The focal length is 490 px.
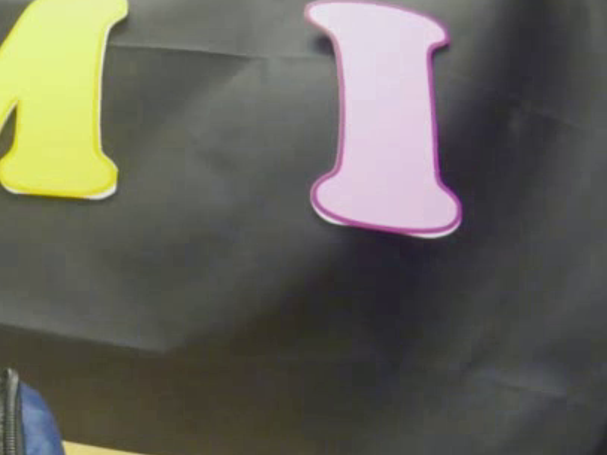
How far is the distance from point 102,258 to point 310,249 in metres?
0.229

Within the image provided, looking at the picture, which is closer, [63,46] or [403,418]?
[63,46]

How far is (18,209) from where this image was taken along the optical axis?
0.494 meters

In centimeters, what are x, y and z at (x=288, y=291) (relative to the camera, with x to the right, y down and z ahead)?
(-1.7, 7.7, 53.5)

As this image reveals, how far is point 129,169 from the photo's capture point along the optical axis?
51.5 centimetres

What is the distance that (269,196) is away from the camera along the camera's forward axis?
52.8 cm

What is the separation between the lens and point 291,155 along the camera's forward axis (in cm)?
53.2

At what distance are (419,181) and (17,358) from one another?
52.6 cm

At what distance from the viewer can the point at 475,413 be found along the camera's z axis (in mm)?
586

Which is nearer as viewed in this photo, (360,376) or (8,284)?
(8,284)

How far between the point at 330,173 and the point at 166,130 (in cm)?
18.2

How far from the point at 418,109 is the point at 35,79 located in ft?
1.429

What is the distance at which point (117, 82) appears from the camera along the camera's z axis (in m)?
0.517

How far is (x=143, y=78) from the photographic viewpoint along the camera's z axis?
521 millimetres

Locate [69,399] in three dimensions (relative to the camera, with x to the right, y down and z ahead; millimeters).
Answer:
(-276, 235, 508)

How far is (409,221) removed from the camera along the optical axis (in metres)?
0.534

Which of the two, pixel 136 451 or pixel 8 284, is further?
pixel 136 451

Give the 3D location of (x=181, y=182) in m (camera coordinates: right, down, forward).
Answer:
(-0.128, -0.055, 0.520)

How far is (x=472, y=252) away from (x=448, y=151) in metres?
0.126

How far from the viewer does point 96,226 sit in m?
0.507

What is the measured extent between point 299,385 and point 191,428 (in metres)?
0.149
